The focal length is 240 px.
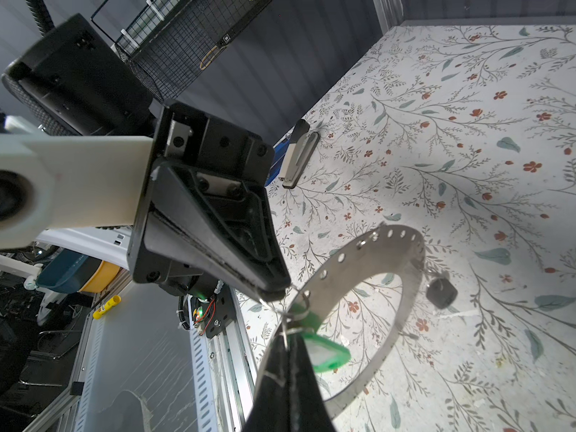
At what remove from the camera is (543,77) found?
0.353m

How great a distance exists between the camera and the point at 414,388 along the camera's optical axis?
0.880 ft

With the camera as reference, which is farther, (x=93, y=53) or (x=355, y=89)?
(x=355, y=89)

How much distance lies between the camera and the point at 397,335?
0.299 meters

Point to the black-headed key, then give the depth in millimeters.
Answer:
(440, 293), 296 millimeters

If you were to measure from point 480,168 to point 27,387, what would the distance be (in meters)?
3.453

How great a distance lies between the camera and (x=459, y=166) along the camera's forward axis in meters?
0.360

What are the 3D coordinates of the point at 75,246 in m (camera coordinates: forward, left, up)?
(0.365, 0.316, -0.042)

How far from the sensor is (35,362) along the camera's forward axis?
2272mm

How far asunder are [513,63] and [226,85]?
1.915 ft

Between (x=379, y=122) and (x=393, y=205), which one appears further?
(x=379, y=122)

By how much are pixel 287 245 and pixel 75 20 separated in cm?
39.5

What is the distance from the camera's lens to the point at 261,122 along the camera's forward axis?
702 millimetres

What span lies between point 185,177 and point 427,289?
310mm

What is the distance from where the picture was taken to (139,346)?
1.913 ft

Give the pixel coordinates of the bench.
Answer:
(518, 187)

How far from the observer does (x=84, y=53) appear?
0.149 metres

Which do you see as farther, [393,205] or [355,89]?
[355,89]

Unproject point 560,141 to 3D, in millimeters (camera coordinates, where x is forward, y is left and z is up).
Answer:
(302, -345, 89)

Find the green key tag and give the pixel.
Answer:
(325, 351)

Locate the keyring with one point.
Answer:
[394, 254]
